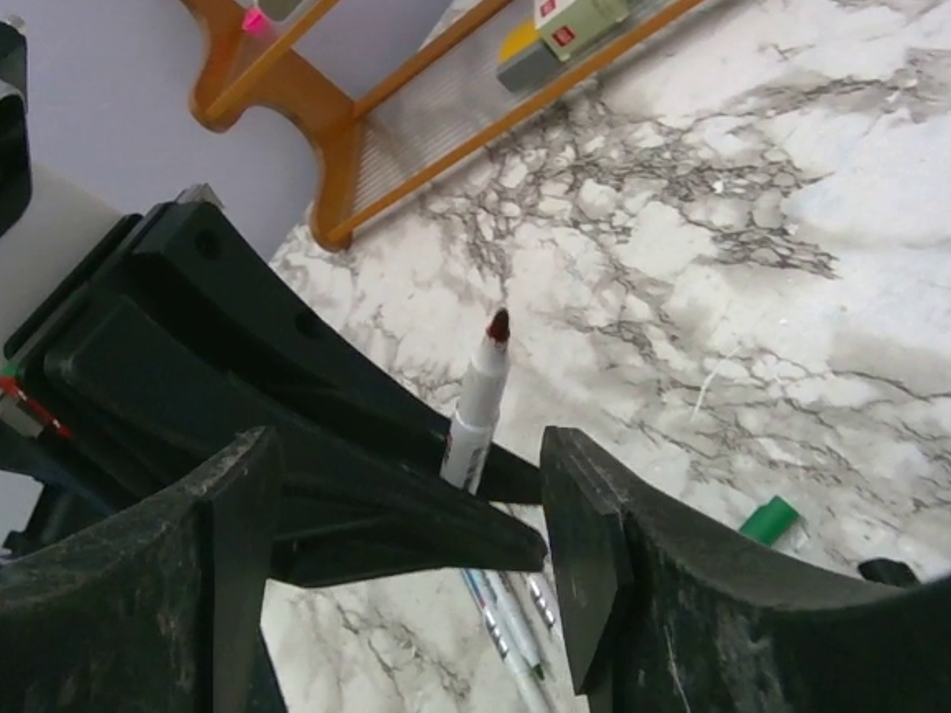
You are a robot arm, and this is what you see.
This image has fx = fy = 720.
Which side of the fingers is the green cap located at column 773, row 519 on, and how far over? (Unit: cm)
Right 13.5 cm.
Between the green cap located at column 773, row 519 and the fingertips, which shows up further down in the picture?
The green cap located at column 773, row 519.
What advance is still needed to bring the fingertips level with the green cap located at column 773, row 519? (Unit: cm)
4.4 cm.
